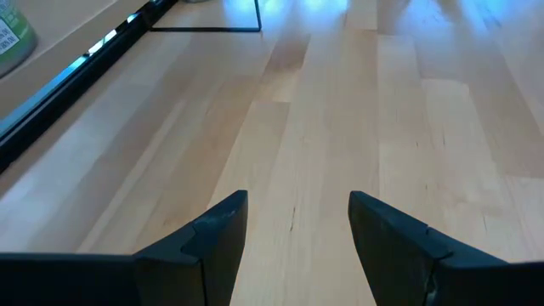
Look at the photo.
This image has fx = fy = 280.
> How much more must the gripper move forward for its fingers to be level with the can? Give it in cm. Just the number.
4.3
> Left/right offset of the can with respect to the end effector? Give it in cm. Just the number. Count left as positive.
+13.1
